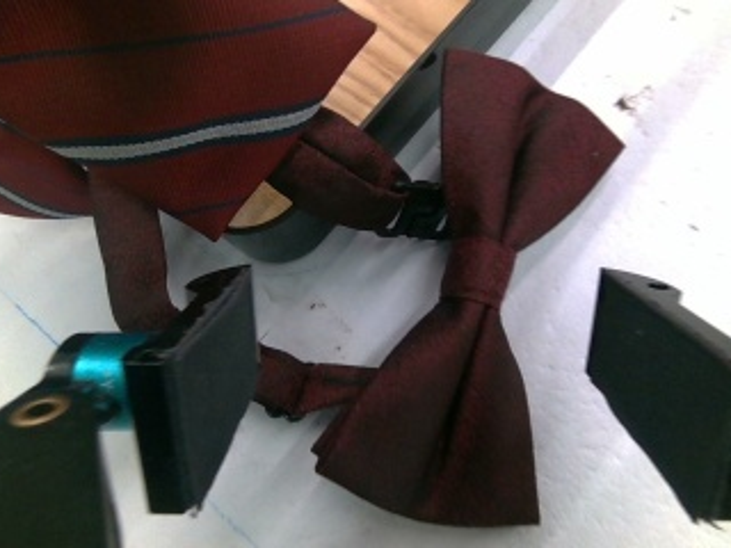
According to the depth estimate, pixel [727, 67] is 15 cm from the camera.
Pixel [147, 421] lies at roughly 7 cm from the camera.
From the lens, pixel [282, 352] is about 14 cm away.
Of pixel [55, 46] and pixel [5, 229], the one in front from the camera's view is pixel [55, 46].
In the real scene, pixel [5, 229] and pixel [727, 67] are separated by 24 cm, point to point.
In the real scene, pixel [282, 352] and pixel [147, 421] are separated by 7 cm, point to point.
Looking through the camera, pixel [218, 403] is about 8 cm away.
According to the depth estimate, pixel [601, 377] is 9 cm from the camera.
